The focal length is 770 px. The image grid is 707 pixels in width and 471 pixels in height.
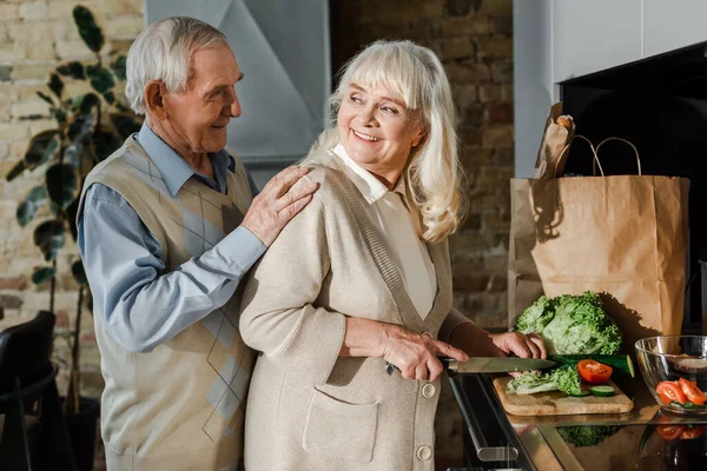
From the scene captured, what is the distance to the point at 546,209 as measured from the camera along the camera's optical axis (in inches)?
65.4

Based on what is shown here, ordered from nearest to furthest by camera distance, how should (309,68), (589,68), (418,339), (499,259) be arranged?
(418,339), (589,68), (309,68), (499,259)

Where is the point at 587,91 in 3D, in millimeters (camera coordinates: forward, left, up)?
(2010, -614, 379)

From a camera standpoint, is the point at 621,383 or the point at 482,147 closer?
the point at 621,383

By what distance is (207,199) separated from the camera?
4.96 feet

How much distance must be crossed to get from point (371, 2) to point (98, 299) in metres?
1.86

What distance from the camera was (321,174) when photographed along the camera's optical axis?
1.40 m

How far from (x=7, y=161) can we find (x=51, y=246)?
0.43m

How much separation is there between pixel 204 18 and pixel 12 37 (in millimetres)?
1029

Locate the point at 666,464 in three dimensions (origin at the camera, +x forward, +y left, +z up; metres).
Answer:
(1.14, -0.47, -0.34)

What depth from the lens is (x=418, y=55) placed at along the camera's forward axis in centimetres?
146

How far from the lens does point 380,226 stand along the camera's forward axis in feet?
4.78

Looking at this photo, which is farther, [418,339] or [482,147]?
[482,147]

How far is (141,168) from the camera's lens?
1.43 metres

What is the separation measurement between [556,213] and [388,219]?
1.34 ft

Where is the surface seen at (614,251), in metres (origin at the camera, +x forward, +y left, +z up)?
(1.61, -0.55, -0.03)

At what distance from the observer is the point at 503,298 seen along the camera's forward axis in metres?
2.96

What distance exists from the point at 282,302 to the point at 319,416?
231 millimetres

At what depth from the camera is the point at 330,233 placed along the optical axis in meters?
1.35

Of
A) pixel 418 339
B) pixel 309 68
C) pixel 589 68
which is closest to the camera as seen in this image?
pixel 418 339

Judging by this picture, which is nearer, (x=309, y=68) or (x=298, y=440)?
(x=298, y=440)

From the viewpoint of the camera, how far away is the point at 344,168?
4.81 ft

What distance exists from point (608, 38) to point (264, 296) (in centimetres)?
94
